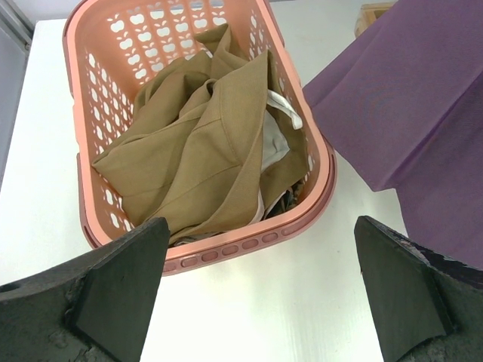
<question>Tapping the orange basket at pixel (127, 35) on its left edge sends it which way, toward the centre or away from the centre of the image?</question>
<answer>toward the centre</answer>
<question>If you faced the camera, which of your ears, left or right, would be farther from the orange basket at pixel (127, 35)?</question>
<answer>left</answer>
